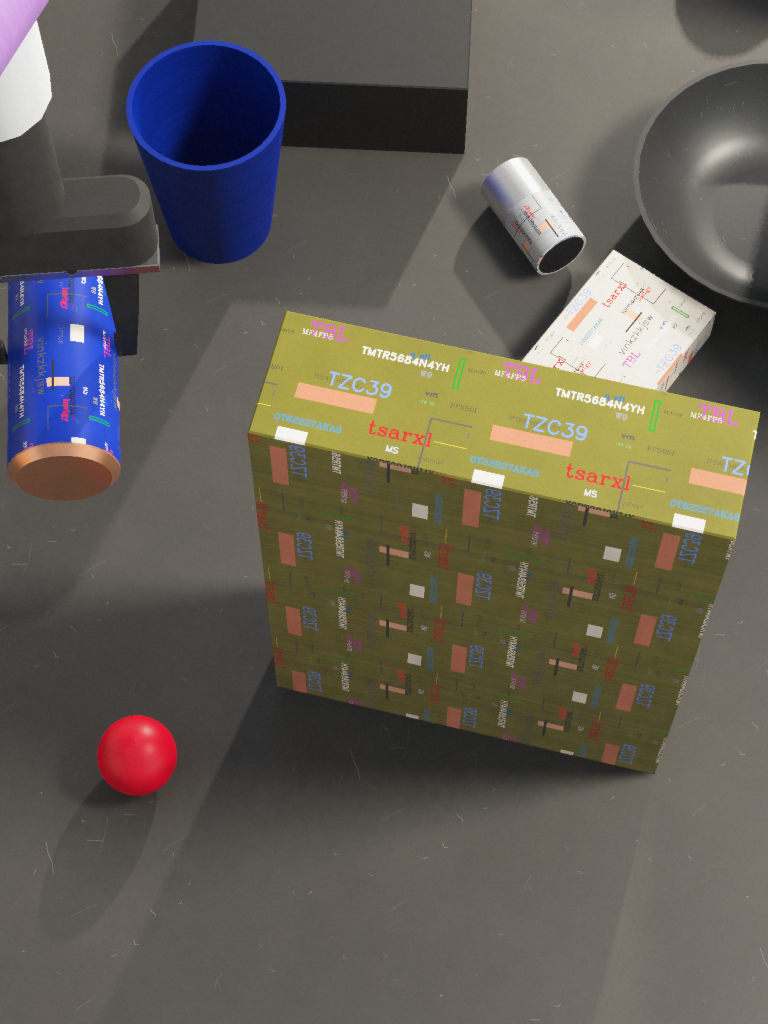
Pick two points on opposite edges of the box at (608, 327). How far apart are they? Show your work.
Actual size ≈ 7.2 cm
Edge pixels: (572, 299), (674, 380)
Apparent size = √((674 - 572)² + (380 - 299)²) = 130 px
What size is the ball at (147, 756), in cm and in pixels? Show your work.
Actual size ≈ 3.9 cm
Edge pixels: (97, 756), (176, 756)
Apparent size = 176 - 97 = 79 px
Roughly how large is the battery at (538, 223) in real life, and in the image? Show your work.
Actual size ≈ 6.9 cm
Edge pixels: (497, 167), (568, 264)
Apparent size = √((568 - 497)² + (264 - 167)²) = 120 px
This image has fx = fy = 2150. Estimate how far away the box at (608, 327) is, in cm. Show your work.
Distance from the camera = focal length · actual size / apparent size = 2150 · 7.2 / 130 = 119.1 cm
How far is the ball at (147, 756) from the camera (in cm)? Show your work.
Distance from the camera = focal length · actual size / apparent size = 2150 · 3.9 / 79 = 106.1 cm
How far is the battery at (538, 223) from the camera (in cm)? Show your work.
Distance from the camera = focal length · actual size / apparent size = 2150 · 6.9 / 120 = 123.6 cm
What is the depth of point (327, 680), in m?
1.091
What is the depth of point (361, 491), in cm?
88.9
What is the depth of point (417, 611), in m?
0.985
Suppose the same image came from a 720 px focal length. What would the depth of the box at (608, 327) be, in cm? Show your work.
Distance from the camera = focal length · actual size / apparent size = 720 · 7.2 / 130 = 39.9 cm
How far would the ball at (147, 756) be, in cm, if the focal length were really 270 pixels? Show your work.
Distance from the camera = focal length · actual size / apparent size = 270 · 3.9 / 79 = 13.3 cm
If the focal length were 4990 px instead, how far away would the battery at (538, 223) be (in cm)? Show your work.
Distance from the camera = focal length · actual size / apparent size = 4990 · 6.9 / 120 = 286.9 cm
